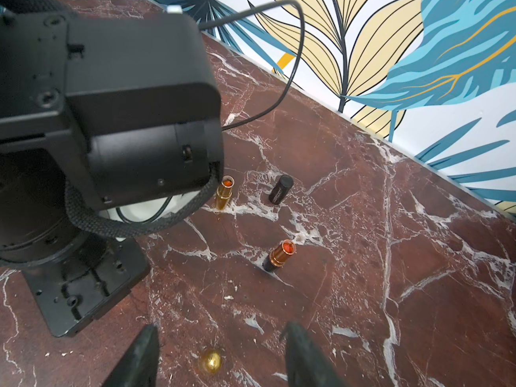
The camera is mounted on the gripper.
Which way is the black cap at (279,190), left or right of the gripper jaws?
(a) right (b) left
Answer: (a) right
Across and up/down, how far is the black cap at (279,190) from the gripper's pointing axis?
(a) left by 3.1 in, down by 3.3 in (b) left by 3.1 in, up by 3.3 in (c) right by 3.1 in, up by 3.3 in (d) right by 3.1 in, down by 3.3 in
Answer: (d) right by 3.1 in, down by 3.3 in
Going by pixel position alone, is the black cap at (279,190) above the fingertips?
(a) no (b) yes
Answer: (b) yes
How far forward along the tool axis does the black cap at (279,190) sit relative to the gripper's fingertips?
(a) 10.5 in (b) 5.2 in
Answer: (a) 10.5 in
